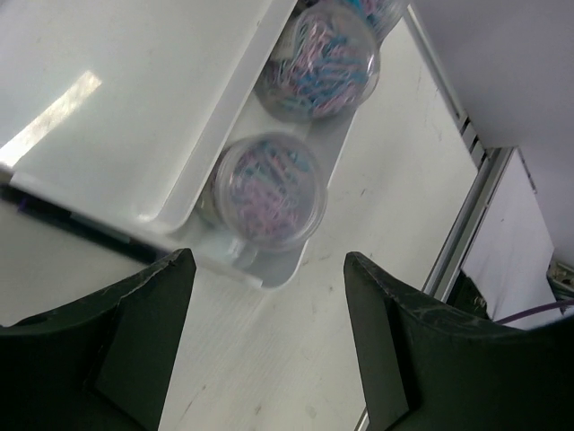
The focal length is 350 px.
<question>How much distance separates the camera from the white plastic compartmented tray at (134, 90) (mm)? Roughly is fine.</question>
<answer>175 mm</answer>
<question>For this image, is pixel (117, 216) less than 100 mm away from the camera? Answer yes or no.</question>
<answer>no</answer>
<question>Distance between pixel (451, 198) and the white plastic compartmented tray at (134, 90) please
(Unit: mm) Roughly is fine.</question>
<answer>322 mm</answer>
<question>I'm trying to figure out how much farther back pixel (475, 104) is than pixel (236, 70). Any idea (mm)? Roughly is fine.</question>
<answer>209 mm</answer>
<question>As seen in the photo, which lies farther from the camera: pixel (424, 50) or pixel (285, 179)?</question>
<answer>pixel (424, 50)</answer>
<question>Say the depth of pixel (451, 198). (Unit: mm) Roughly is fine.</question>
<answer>369 mm</answer>
